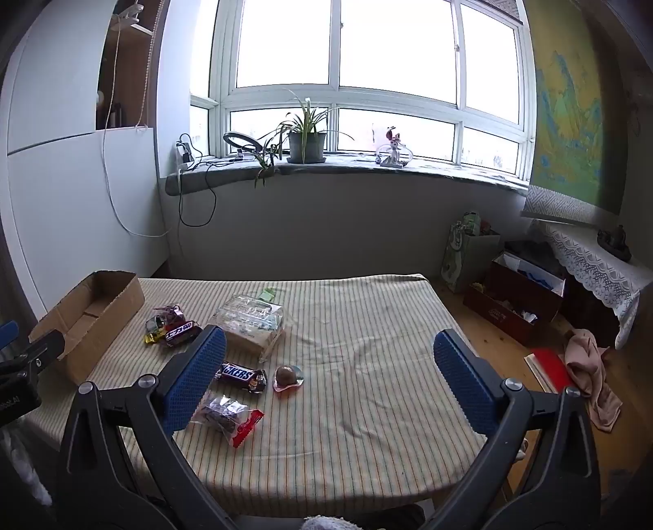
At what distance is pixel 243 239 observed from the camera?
861 millimetres

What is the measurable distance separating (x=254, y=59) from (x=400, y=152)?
1130mm

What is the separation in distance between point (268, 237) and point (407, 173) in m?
0.54

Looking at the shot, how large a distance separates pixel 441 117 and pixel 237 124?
4.403 ft

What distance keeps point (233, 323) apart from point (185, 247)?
671mm

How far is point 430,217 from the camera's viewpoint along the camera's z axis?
34.57 inches

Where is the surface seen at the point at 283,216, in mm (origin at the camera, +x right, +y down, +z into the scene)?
(-154, -140, 839)

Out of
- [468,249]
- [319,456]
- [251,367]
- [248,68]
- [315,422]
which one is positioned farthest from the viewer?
[248,68]

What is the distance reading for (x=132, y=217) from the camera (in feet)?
2.03

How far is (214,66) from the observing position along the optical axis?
1.09m

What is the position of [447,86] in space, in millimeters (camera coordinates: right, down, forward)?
(830, -1198, 1311)

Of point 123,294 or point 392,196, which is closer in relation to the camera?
point 123,294

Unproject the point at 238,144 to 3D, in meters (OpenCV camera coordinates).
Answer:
(-0.545, -0.683, 1.343)

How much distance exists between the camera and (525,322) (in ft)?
1.98

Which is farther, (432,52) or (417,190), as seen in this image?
(432,52)

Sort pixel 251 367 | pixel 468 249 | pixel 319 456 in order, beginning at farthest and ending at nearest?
pixel 468 249
pixel 251 367
pixel 319 456

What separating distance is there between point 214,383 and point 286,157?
0.75 m

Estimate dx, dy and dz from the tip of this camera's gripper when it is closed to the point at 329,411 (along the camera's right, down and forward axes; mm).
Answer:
(1, 145, 128)

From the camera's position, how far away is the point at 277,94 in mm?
1272

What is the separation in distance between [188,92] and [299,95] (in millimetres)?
689

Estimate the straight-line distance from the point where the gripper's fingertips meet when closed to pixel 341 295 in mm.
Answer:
347

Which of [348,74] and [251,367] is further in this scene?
[348,74]

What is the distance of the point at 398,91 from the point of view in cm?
133.8

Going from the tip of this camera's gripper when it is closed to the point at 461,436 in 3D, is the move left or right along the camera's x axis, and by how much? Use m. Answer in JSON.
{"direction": "right", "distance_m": 0.155}

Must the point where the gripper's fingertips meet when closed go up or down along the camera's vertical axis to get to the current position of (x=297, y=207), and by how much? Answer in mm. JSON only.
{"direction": "up", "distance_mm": 204}

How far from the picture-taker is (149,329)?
1.130ft

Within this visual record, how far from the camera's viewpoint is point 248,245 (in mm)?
872
